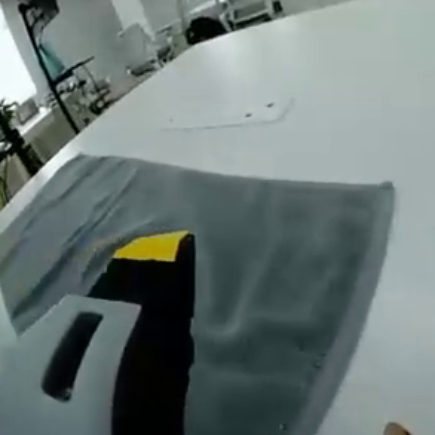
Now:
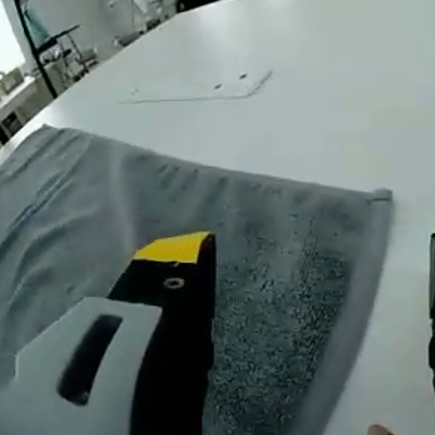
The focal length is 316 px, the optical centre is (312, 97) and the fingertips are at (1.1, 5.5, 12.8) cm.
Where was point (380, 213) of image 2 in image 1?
[384, 203]
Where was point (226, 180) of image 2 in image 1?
[258, 187]
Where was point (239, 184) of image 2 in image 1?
[267, 189]
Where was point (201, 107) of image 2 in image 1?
[235, 133]
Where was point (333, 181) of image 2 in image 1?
[345, 182]
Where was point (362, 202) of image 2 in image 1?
[369, 194]
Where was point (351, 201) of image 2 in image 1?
[359, 194]
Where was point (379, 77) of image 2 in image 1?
[381, 100]
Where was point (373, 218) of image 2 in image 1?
[376, 205]
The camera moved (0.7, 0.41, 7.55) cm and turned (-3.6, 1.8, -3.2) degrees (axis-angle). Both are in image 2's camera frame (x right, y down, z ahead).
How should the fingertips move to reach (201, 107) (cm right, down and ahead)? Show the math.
Same point in image 1: (235, 133)
Lens distortion: too large to triangulate
Depth ≈ 34.0 cm
Right of the camera ≈ -12.6 cm
Down from the camera ≈ 1.2 cm
Offset = (right, down, depth) − fingertips = (-12.6, 1.2, 34.0) − (1.1, 5.5, 12.8) = (-13.7, -4.3, 21.2) cm
Between the fingers? no
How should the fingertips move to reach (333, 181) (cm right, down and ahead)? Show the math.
Same point in image 1: (345, 182)
Lens distortion: small
Corrected for the turn = (345, 182) rotated by (3.6, -1.8, 3.2) degrees = (330, 162)
Shift in y = 162 − 181 = -19 px
Pixels from centre = 162 − 97 = 65 px
Depth = (focal length × move down − pixels from centre × move ahead) ÷ shift = (316 × 0.41 − 65 × 7.55) ÷ (-19) = (129.56 − 490.75) ÷ (-19) = -361.19 ÷ (-19) = 19.0 cm
Right of the camera ≈ 1.3 cm
Down from the camera ≈ 5.2 cm
Offset = (right, down, depth) − fingertips = (1.3, 5.2, 19.0) − (1.1, 5.5, 12.8) = (0.2, -0.3, 6.2) cm
Between the fingers? no
